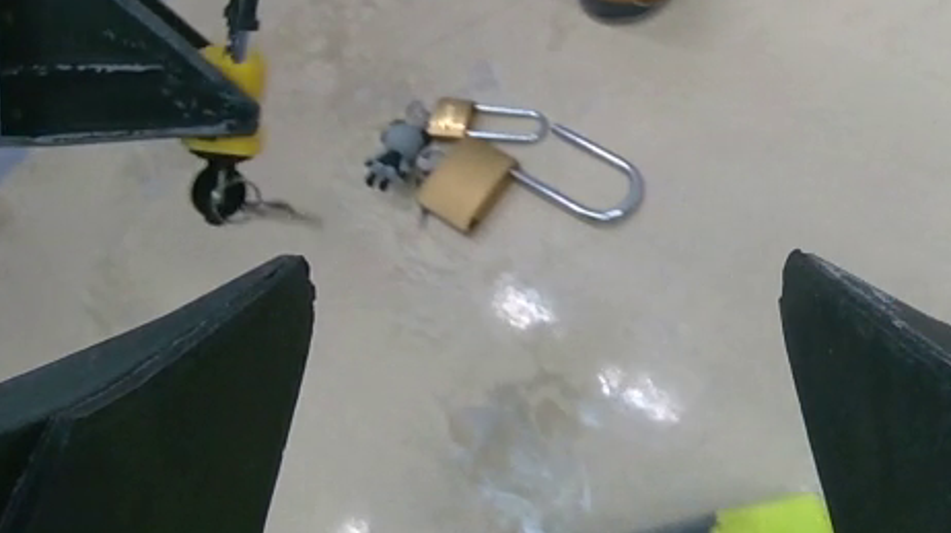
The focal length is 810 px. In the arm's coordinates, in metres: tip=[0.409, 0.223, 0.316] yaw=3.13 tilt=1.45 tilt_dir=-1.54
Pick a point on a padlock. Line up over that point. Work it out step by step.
Padlock: at (455, 112)
Where the gripper would land: (723, 506)
Error right in the picture: about -0.154 m
Error up in the picture: about 0.263 m
Picture right, in the arm's axes = (cos(yaw), sin(yaw)) = (cos(3.13), sin(3.13)) = (-1.000, 0.012)
Picture up, in the arm's axes = (-sin(yaw), cos(yaw)) = (-0.012, -1.000)
Move = error right * picture right + error up * picture up = -0.154 * (-1.000, 0.012) + 0.263 * (-0.012, -1.000) = (0.151, -0.265) m
Target = tip + move = (0.409, 0.223) + (0.151, -0.265) = (0.560, -0.042) m
Distance to move = sqrt(0.151^2 + (-0.265)^2) = 0.305 m
Lined up before moving (within 0.02 m)? 0.305 >= 0.02, so no
